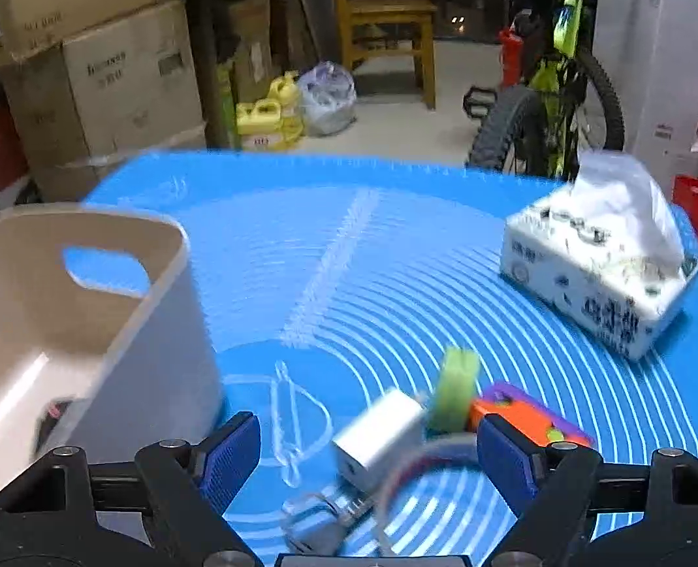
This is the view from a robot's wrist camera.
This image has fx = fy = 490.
> The point at (208, 211) and the point at (568, 372): which is further from the camera?
point at (208, 211)
> Which is further into the scene, the point at (126, 475) or the point at (681, 145)?
point at (681, 145)
> Roughly how much farther back than the point at (604, 111) is the point at (271, 147)? [millimetres]
323
> Judge whether the point at (472, 362) lies more than 100 mm away from the camera. (yes/no)
Yes
> Checking: how far is the point at (472, 362) from the point at (604, 111)? [millimetres]
1210
> Length of the straight line joining the point at (568, 372) and the point at (126, 475)? [millimetres]
285
> Please determine how far apart the point at (208, 211) and the point at (681, 145) are. [millimetres]
1258
